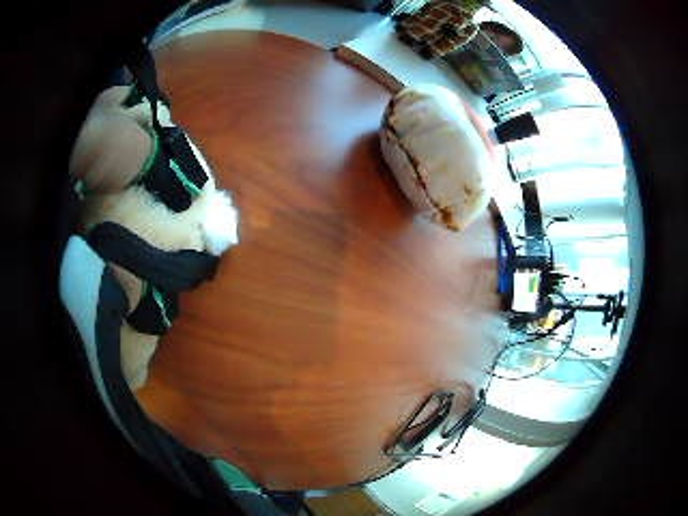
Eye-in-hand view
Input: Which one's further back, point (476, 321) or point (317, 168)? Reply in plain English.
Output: Point (476, 321), I'd say.
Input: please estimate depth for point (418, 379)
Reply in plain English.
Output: Roughly 14.0 centimeters.
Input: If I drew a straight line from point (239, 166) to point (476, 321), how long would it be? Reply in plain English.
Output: I'd say 33.3 centimeters.
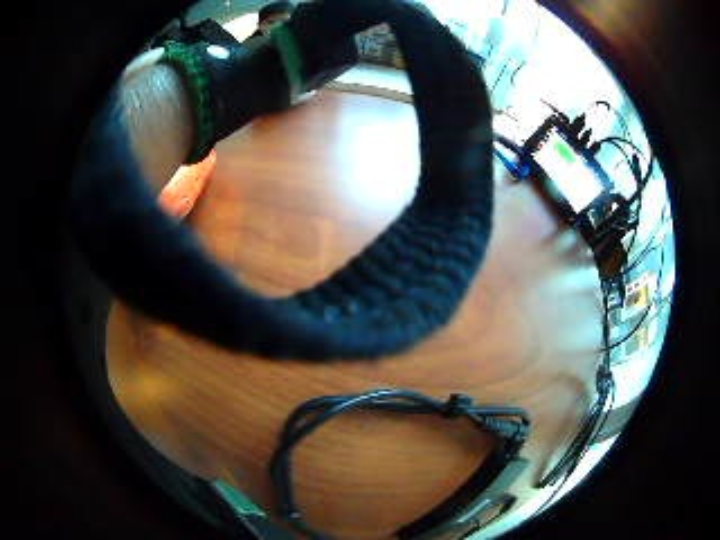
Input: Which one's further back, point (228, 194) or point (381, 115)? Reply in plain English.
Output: Point (381, 115), I'd say.
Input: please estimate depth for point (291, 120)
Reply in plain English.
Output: Roughly 13.4 centimeters.
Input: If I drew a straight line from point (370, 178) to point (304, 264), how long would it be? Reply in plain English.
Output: I'd say 7.4 centimeters.
